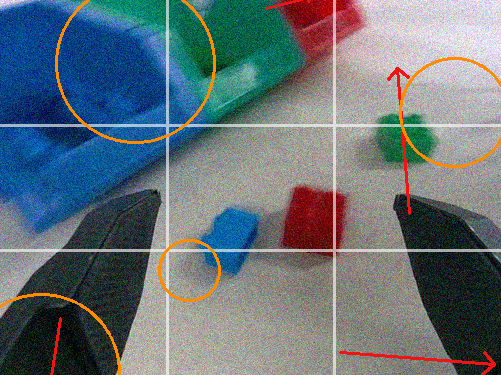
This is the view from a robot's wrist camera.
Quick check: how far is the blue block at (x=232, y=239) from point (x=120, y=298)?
11.6cm
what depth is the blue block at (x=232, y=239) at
18.7cm
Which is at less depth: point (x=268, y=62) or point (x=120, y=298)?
Point (x=120, y=298)
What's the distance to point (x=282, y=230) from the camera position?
19.3cm
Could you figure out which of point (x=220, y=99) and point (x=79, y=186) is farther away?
Point (x=220, y=99)
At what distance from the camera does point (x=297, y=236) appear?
19.2cm
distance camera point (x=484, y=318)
6.5cm
